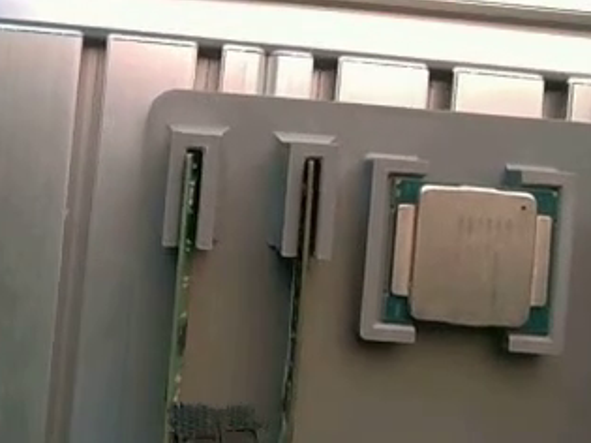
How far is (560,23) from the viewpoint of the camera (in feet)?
0.89

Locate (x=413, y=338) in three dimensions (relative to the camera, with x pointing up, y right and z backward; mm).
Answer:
(-37, 36, -248)

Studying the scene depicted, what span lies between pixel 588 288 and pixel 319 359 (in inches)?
3.64

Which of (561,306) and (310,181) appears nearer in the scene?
(310,181)

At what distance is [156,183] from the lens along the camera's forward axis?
24.8 cm

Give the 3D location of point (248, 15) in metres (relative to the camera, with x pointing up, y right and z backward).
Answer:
(0.071, -0.016, -0.251)

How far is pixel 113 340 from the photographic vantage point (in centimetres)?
25.1

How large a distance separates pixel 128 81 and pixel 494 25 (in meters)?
0.13

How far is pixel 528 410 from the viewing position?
26.7cm

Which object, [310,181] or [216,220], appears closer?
[310,181]

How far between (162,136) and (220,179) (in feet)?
0.08

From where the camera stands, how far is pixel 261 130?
0.814ft

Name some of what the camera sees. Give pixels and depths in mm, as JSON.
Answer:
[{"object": "silver CPU", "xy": [473, 254], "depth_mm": 245}, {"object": "grey holder", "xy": [464, 415], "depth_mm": 264}]

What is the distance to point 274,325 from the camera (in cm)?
25.3

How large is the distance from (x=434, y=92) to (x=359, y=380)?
0.333 ft

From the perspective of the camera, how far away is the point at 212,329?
0.822ft

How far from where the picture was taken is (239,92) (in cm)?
25.1
